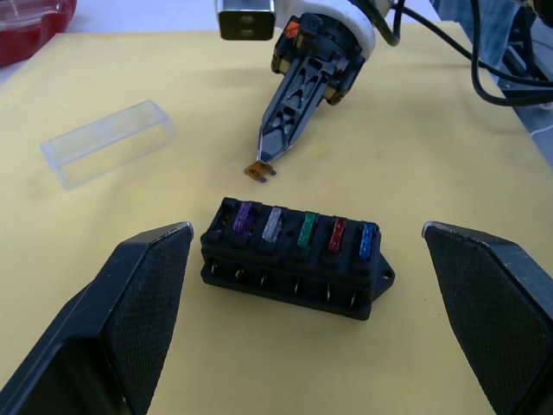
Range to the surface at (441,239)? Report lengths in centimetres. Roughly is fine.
9 centimetres.
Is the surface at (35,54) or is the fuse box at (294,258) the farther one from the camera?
The surface at (35,54).
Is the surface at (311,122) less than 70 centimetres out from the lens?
Yes.
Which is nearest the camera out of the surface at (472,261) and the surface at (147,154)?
The surface at (472,261).
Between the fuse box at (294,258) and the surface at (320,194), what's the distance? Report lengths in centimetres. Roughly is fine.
8 centimetres.
